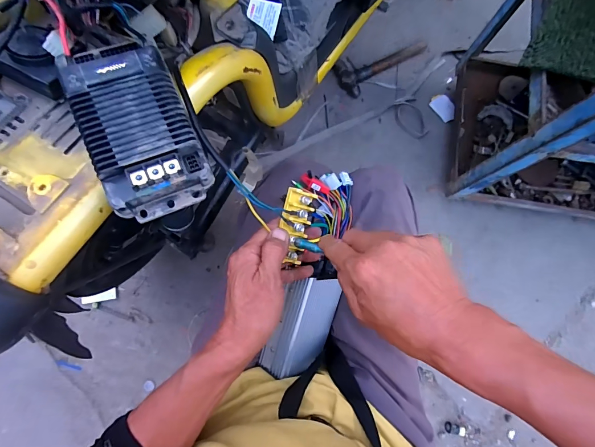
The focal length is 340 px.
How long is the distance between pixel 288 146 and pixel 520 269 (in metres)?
0.716

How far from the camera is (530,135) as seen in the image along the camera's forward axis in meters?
0.586

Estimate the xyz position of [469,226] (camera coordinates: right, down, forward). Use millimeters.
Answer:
(477, 7, 943)

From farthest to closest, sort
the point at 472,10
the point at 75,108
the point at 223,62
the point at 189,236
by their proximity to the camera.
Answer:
the point at 472,10
the point at 189,236
the point at 223,62
the point at 75,108

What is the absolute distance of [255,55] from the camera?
424 millimetres

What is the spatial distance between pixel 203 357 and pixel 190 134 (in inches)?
8.18

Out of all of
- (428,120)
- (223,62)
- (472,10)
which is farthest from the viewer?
(472,10)

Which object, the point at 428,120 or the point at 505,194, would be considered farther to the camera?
the point at 428,120

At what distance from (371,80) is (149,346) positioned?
92.7cm

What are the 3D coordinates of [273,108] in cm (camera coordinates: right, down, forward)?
(-4.1, -19.2, 56.8)

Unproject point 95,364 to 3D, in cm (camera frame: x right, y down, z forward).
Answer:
(-47.5, 33.2, 79.9)

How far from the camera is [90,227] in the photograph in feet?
1.048

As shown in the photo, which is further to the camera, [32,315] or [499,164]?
[499,164]

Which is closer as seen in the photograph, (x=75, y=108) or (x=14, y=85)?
(x=75, y=108)

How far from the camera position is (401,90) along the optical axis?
0.970m

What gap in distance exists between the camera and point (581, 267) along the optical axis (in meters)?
0.930

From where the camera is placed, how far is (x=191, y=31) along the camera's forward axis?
38.1 centimetres

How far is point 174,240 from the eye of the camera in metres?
0.624

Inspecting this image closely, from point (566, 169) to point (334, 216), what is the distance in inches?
29.52

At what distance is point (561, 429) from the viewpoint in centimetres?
22.3

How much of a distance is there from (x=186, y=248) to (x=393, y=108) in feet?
2.246

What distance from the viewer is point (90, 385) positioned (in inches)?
31.12

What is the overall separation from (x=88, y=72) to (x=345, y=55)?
83.8cm
